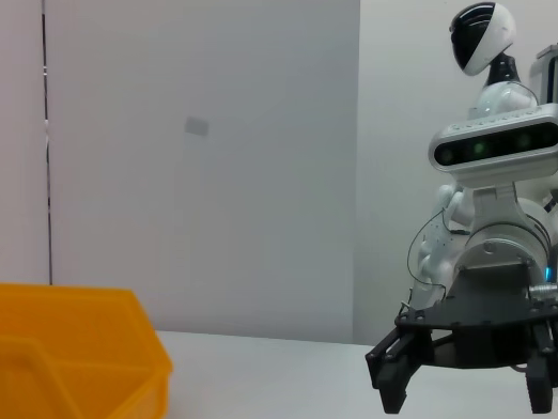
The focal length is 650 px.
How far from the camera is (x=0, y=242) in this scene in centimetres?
76.1

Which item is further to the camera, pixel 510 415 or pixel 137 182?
pixel 137 182

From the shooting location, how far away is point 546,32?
86.82 inches

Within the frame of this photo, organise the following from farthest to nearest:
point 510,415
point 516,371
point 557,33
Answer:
point 557,33 → point 516,371 → point 510,415

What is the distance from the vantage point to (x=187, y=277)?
845 millimetres

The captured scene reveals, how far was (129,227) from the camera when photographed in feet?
2.792

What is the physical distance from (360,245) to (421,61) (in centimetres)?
68.6

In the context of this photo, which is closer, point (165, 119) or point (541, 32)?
point (165, 119)

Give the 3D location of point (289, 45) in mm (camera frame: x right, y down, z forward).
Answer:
(12, -202, 806)

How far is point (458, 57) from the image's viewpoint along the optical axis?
2038 millimetres

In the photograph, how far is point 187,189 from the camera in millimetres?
837

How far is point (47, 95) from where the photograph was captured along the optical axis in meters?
0.851

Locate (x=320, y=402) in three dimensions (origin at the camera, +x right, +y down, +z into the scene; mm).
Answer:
(38, 178, 599)

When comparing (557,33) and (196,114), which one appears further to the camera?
(557,33)

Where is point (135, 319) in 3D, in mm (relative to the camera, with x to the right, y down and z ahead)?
(-112, 86, 509)

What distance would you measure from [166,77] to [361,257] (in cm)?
167.5

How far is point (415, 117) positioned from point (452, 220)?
0.565 m

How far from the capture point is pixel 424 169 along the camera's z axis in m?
2.318

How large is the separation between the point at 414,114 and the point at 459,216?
1.940 feet

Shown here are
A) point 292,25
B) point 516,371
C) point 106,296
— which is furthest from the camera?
point 292,25

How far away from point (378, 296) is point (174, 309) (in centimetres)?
164.1

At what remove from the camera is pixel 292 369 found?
2.255ft

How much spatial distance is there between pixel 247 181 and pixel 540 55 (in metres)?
1.480
